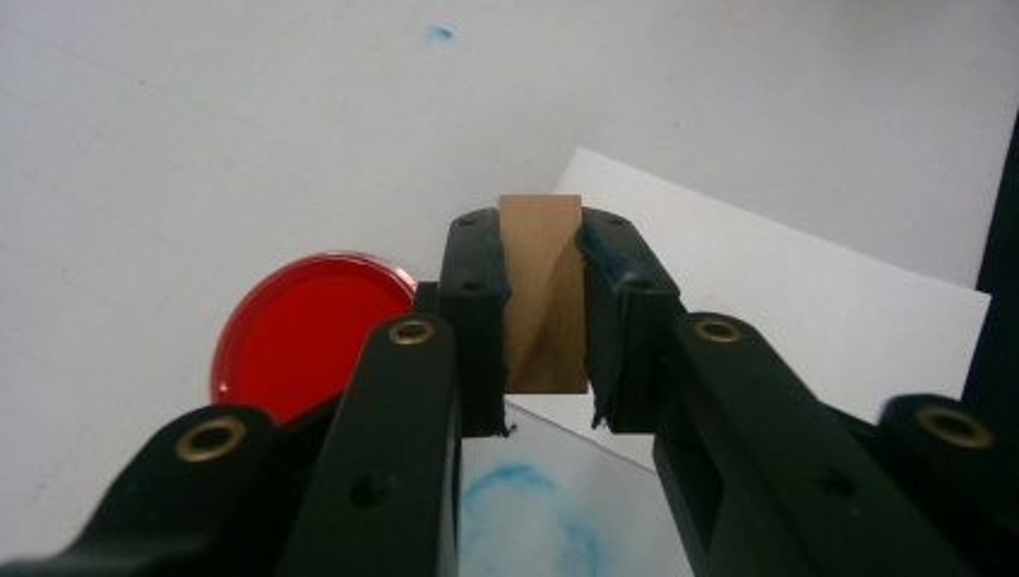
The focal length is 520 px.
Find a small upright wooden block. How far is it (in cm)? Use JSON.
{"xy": [544, 294], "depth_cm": 10.1}
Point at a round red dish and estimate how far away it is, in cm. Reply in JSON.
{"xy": [308, 325], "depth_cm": 17.6}
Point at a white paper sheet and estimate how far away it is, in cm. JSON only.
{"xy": [782, 289], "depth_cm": 18.0}
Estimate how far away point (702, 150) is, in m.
0.20
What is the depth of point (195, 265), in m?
0.20
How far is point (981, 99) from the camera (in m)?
0.20
